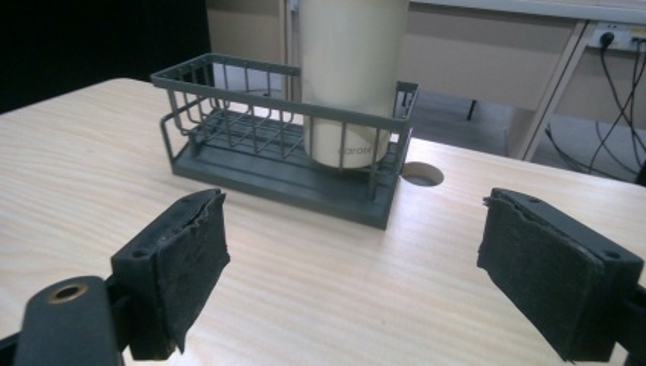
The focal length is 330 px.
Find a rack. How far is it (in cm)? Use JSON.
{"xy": [238, 115], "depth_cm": 37.9}
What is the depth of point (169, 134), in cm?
42.1
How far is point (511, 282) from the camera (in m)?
0.085
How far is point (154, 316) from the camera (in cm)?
6.5
